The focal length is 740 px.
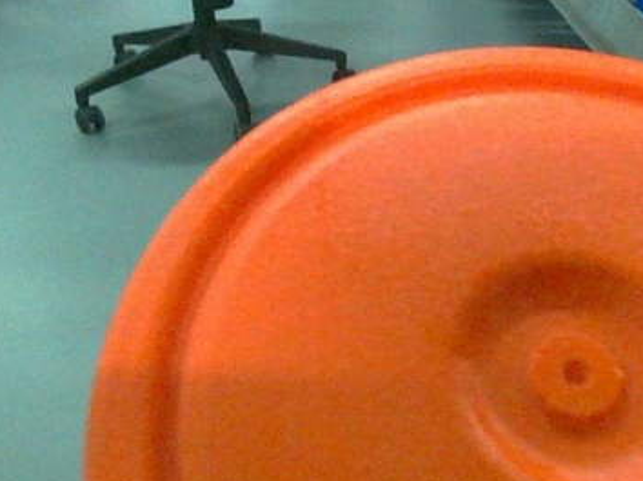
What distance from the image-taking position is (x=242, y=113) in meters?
1.519

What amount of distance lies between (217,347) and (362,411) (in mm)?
17

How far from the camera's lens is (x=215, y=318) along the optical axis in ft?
0.260

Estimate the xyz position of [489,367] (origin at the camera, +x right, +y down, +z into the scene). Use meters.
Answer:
(0.017, 0.013, 0.074)

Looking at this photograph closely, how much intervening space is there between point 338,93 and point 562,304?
35 millimetres

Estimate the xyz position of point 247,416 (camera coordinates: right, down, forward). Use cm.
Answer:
(-0.7, 1.8, 7.5)

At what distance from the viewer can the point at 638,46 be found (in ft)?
3.178

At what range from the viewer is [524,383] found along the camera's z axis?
7.3cm

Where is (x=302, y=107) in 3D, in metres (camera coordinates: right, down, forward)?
(-0.002, -0.016, 0.087)

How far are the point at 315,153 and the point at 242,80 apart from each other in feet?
6.056

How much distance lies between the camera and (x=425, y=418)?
7.3 cm

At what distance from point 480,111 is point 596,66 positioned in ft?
0.050

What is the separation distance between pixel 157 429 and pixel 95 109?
1635 mm

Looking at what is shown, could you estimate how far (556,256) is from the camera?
3.01 inches

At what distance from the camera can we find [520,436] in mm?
72

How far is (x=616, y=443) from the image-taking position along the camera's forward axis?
0.071 meters

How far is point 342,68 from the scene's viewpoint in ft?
5.875

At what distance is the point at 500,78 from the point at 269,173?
0.029 m
